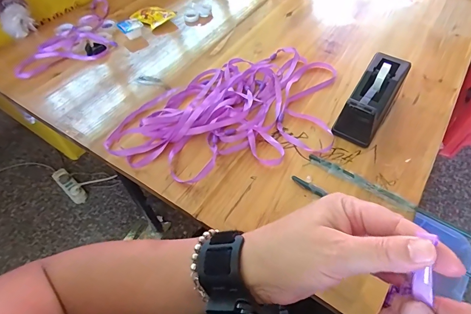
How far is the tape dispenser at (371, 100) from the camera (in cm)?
48.7
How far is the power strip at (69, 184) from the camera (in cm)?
129.1
